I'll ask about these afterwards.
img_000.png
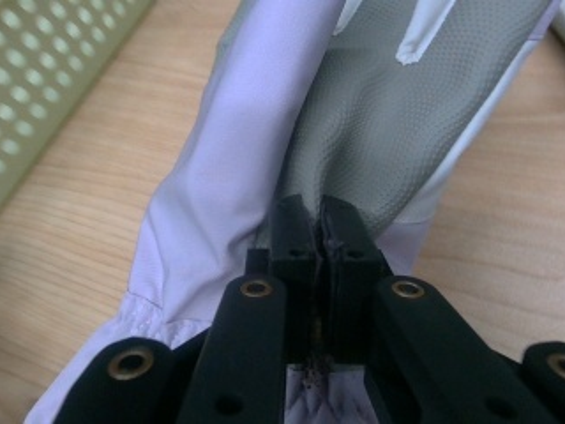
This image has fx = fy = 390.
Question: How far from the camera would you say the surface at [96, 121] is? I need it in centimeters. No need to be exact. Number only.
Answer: 27

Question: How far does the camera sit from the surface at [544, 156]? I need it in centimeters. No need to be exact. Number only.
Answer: 18

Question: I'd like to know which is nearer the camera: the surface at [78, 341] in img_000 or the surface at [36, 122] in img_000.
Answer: surface at [78, 341] in img_000

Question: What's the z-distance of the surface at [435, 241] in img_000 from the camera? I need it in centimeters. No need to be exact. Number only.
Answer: 18

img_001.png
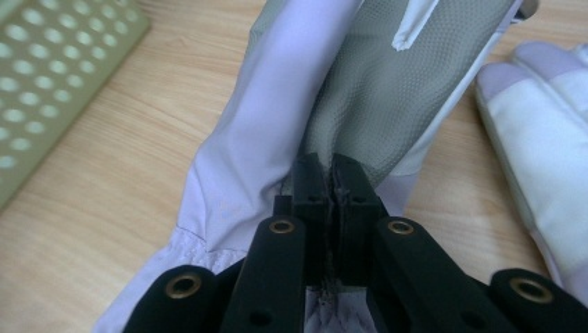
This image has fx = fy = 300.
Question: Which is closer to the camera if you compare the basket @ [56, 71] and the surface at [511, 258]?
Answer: surface at [511, 258]

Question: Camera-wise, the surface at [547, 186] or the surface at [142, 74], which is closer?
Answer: surface at [547, 186]

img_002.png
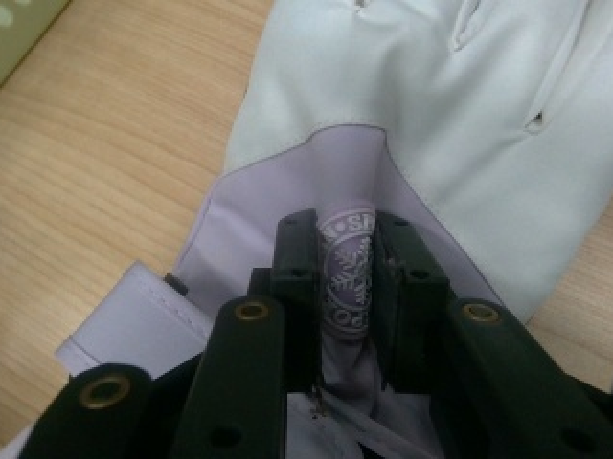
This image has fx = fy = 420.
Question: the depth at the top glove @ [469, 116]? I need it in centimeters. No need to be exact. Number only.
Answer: 13

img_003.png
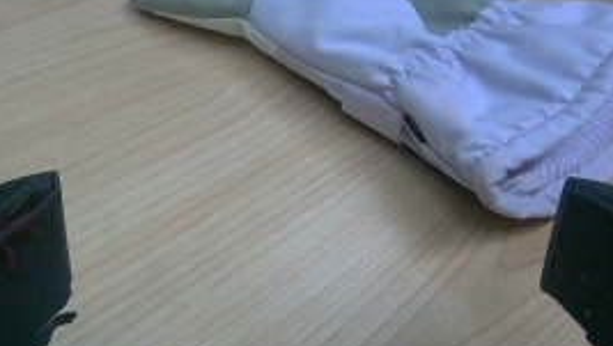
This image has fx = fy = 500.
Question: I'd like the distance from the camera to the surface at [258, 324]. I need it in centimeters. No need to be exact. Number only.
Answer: 14

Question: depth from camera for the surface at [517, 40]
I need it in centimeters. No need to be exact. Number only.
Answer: 18

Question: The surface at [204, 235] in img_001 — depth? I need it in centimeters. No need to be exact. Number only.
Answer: 16

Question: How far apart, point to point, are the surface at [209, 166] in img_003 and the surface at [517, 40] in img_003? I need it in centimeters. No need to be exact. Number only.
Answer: 12

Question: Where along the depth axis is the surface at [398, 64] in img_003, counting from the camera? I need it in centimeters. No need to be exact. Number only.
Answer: 18

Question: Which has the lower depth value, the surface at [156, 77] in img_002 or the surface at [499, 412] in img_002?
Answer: surface at [499, 412] in img_002

